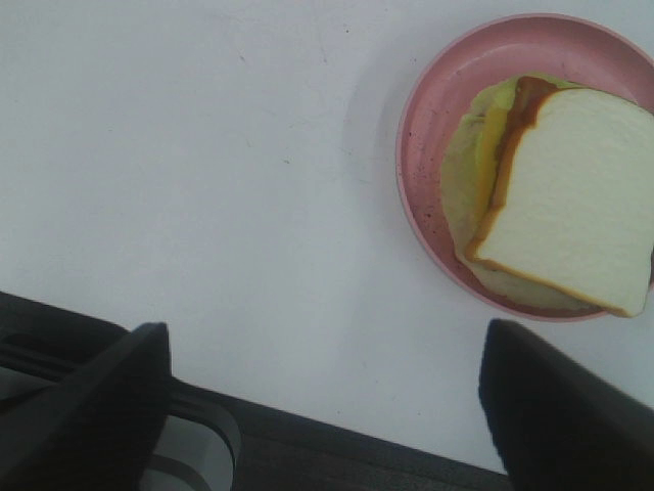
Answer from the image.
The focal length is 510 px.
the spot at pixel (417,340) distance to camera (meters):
0.356
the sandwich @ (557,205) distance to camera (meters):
0.320
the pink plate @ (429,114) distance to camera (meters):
0.367
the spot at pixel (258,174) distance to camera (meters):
0.362
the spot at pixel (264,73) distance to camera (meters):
0.370
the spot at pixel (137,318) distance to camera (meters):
0.346
